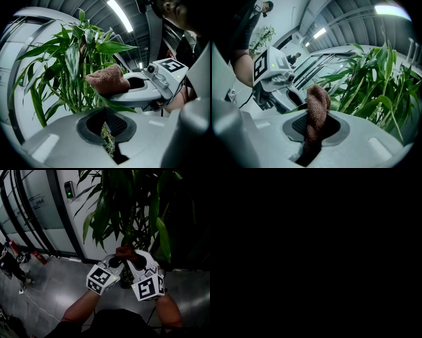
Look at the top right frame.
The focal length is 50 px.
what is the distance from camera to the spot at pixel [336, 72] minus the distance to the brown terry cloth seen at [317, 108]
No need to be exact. approx. 97 centimeters
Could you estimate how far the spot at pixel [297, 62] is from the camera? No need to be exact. approx. 374 centimeters
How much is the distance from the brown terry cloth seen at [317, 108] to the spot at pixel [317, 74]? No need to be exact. approx. 153 centimeters
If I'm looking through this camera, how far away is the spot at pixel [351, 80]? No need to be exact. approx. 17 centimeters
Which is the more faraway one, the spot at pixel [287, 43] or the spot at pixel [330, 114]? the spot at pixel [287, 43]
